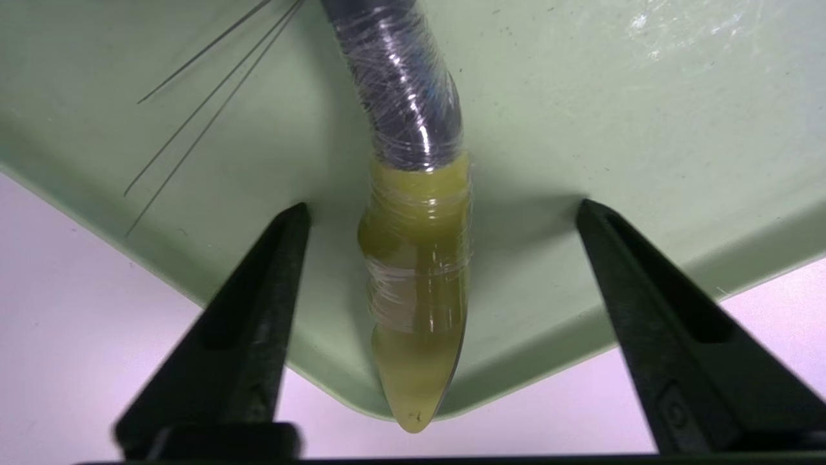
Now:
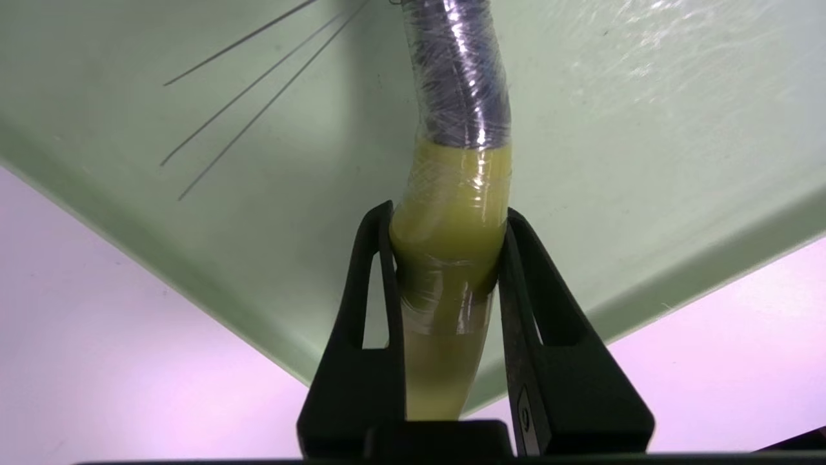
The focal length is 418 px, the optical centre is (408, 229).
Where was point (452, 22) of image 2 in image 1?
moved
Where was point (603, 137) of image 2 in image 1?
[667, 80]
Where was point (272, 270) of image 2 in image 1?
hidden
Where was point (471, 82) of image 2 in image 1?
moved
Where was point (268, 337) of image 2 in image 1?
hidden
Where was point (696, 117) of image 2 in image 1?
[793, 53]
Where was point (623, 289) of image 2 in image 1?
hidden
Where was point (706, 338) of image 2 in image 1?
[757, 326]
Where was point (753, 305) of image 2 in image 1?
[820, 289]
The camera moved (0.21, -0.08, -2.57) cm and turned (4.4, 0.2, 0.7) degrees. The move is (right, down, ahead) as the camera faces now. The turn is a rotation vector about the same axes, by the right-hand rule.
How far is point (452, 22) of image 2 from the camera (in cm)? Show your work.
In image 1: it moved, so can't triangulate
Depth ≈ 8.6 cm
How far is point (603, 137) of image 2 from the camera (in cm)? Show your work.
In image 1: (667, 80)
Lens distortion: small
Corrected for the turn = (667, 80) rotated by (-4.4, -0.2, -0.7) degrees = (657, 113)
Shift in x = 657 - 603 = 54 px
Pixels from centre = 657 - 408 = 249 px
Depth = (focal length * move right - pixels from centre * move ahead) / shift = (418 * 0.21 - 249 * (-2.57)) / 54 = (87.78 - (-639.93)) / 54 = 727.71 / 54 = 13.5 cm
